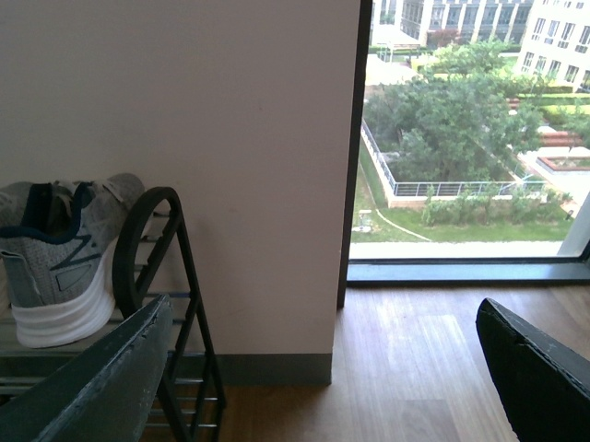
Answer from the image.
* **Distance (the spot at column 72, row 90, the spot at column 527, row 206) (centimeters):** 120
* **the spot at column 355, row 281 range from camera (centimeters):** 114
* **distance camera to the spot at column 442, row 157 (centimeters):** 99
